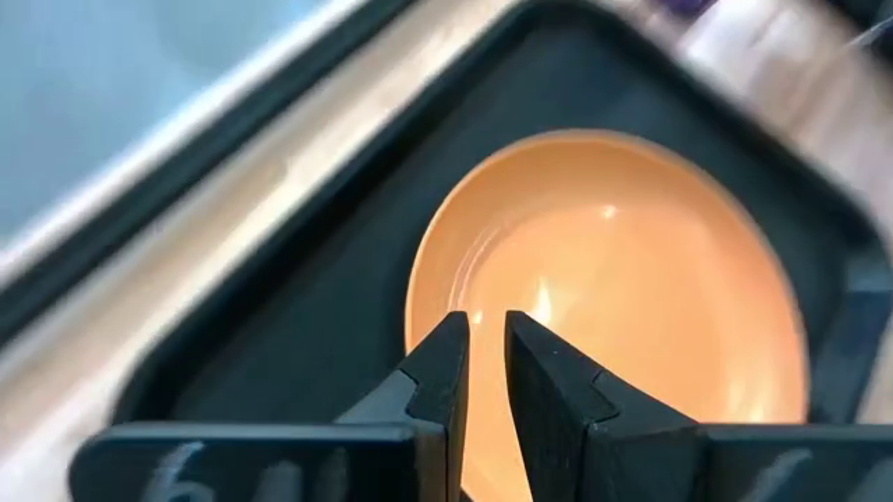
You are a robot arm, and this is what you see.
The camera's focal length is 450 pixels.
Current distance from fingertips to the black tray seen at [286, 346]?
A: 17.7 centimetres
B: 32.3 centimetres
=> A
